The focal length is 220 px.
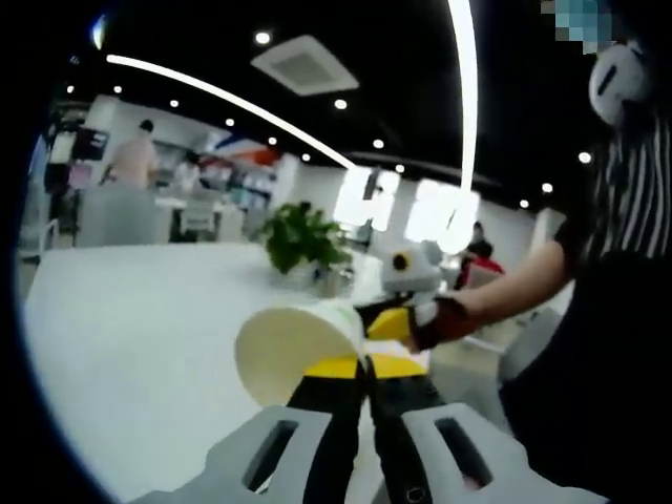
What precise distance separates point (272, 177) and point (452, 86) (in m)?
5.033

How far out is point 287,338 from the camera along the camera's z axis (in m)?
0.101

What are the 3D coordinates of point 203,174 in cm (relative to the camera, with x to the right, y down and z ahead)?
(-345.6, -186.2, 382.6)

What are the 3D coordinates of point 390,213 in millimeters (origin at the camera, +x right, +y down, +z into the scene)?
(801, -1142, 5579)

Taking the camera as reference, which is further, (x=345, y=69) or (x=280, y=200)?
(x=280, y=200)

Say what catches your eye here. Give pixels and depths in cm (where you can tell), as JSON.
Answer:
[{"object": "potted plant", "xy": [301, 242], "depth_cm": 77.1}, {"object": "paper cup", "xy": [289, 350], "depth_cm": 10.1}, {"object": "white table", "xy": [137, 326]}]

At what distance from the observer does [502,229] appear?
14.853ft

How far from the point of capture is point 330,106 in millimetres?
3299

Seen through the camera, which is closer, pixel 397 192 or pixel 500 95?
pixel 500 95

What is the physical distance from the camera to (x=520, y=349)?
939 mm

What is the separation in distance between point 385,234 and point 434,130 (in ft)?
9.575

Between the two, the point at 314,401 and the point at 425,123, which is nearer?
the point at 314,401

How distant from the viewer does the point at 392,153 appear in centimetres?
468.9

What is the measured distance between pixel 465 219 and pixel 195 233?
209.98 inches

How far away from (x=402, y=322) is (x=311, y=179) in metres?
6.441

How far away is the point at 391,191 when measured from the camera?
5544 mm

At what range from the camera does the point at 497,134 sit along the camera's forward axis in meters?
2.549

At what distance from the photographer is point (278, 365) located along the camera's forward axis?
10.2cm
